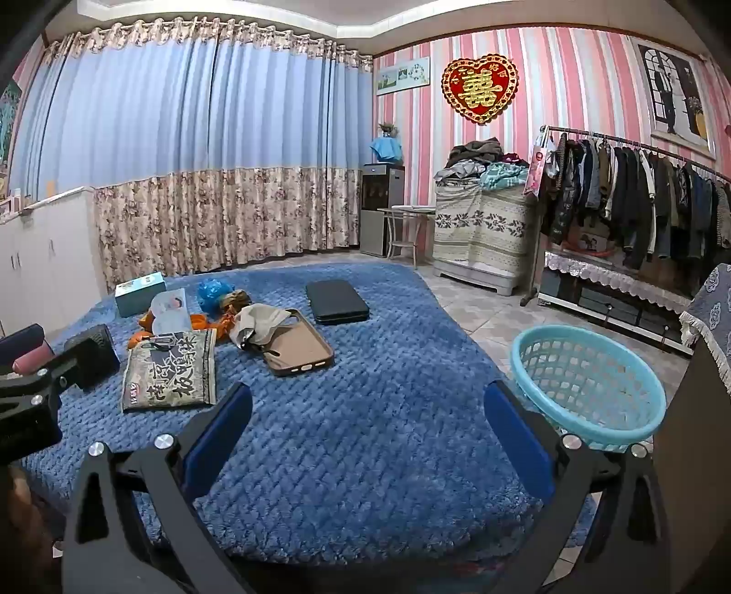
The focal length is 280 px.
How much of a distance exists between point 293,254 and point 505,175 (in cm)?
221.8

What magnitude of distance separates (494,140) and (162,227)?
2883 millimetres

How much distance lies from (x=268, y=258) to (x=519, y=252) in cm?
232.2

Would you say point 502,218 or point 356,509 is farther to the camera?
point 502,218

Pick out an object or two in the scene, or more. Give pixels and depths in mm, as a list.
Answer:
- basket [589,381]: 349 mm

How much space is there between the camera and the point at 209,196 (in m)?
2.047

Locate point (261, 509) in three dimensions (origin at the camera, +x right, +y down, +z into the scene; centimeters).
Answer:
(-7.0, 14.0, 14.0)

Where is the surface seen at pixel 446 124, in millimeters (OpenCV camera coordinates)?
(794, -1753, 2354)

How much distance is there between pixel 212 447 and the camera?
6.8cm

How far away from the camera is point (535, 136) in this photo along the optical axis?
1.783m

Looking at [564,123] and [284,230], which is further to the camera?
[284,230]

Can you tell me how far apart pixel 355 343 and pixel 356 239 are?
3.008m

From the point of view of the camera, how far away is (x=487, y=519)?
0.133 metres

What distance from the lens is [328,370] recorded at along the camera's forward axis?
294 millimetres

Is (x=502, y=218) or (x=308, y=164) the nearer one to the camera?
(x=502, y=218)

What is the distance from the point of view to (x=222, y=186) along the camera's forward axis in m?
2.130

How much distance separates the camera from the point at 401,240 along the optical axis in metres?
2.936

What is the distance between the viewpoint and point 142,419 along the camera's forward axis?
18.6 cm
